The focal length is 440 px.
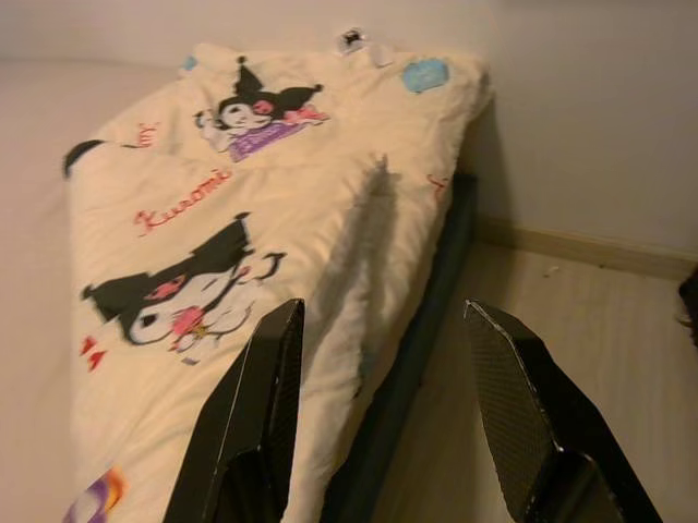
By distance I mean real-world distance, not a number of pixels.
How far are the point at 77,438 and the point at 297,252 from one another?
0.872ft

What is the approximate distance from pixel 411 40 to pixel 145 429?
0.789 metres

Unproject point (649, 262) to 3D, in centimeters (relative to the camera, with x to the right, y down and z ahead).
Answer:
(64.1, 1.2, 94.8)

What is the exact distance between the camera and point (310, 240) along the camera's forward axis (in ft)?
1.548

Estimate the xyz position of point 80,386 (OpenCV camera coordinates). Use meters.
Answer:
(-0.274, 0.132, 0.448)

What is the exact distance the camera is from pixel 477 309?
0.350 feet

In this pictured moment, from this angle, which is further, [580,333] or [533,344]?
[580,333]

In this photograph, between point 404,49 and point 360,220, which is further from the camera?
point 404,49

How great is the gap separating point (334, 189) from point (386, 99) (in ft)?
1.066

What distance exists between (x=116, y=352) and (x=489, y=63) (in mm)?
766

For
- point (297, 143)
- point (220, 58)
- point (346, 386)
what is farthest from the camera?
point (220, 58)

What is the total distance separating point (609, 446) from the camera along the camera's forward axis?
68mm

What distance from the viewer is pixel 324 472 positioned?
35.2 centimetres

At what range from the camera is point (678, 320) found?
899 mm

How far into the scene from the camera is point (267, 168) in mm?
686

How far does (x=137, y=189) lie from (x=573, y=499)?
69.7 cm

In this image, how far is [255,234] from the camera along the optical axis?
539 mm

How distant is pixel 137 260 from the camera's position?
552 millimetres

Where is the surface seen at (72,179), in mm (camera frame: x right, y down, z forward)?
(-447, -125, 710)

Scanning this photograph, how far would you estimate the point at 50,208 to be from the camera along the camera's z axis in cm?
77.9

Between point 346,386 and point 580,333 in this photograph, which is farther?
point 580,333

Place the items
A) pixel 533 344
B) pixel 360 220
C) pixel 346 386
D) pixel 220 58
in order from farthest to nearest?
pixel 220 58, pixel 360 220, pixel 346 386, pixel 533 344
